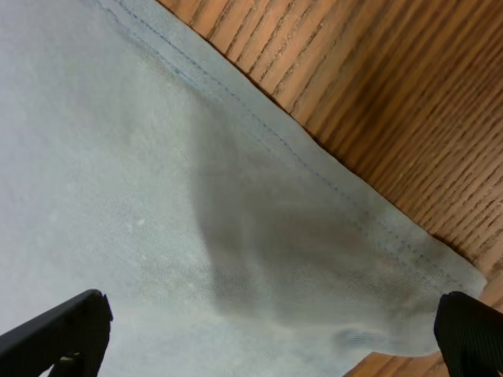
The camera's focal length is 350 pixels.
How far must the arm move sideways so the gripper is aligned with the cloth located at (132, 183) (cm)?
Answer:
left by 6.2cm
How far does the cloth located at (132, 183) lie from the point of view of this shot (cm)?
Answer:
roughly 15.5cm
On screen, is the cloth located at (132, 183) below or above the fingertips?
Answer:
above
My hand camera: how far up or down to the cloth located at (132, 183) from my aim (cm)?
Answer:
up by 0.6cm
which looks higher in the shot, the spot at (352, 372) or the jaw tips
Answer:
the jaw tips
